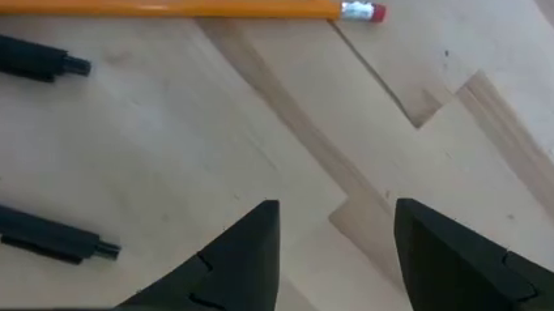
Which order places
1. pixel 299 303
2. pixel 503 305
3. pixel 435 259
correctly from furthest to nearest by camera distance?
pixel 299 303
pixel 435 259
pixel 503 305

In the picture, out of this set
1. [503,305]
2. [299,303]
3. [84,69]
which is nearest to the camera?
[503,305]

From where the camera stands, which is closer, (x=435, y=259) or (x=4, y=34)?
(x=435, y=259)

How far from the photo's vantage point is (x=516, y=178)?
0.199 metres

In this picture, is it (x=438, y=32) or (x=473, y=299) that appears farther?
(x=438, y=32)

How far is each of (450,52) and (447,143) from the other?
0.137 ft

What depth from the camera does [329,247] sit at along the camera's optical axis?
187 mm

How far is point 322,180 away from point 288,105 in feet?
0.118

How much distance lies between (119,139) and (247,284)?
124mm

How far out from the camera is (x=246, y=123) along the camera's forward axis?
18.0 cm

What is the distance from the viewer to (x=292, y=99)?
0.182m

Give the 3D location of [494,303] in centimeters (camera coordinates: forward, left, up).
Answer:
(6.2, -3.3, -2.2)

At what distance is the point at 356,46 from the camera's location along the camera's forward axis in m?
0.185

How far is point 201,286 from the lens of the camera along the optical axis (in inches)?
2.51

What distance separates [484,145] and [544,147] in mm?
34

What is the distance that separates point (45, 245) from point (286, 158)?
0.098 meters

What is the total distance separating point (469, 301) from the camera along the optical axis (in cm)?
6.9

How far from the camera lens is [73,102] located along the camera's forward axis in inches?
6.73

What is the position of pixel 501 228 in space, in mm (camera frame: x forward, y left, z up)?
(199, -109, -35)

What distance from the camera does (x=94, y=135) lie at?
0.172 metres

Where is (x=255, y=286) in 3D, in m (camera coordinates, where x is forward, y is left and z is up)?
(0.073, 0.004, -0.022)

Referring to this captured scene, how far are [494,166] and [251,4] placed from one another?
135 millimetres

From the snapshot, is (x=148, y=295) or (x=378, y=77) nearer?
(x=148, y=295)
